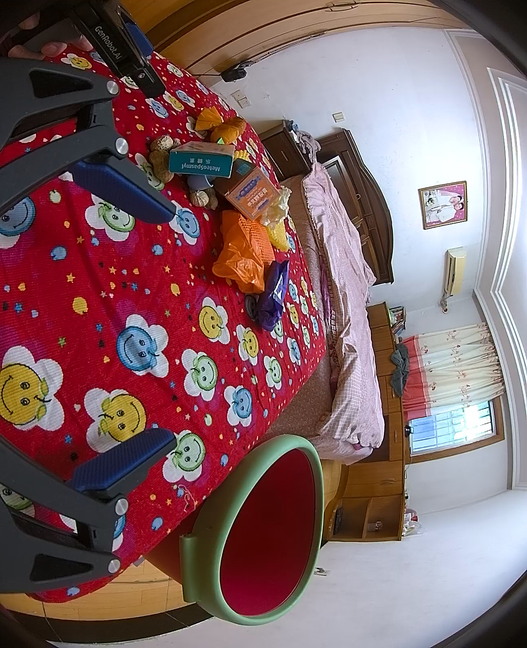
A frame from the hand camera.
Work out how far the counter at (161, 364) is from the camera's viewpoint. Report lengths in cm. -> 14.5 centimeters
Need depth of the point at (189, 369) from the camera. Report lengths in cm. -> 16.4 centimeters
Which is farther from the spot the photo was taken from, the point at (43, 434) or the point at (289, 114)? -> The point at (289, 114)
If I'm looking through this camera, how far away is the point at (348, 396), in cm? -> 78.4 centimeters
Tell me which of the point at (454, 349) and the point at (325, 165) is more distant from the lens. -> The point at (454, 349)
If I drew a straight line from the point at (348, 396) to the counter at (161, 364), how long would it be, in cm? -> 79.0 centimeters
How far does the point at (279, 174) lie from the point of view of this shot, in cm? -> 172.7 centimeters
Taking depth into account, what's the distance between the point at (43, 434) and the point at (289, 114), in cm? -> 237.3 centimeters
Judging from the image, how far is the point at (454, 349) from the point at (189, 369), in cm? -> 398.2 centimeters
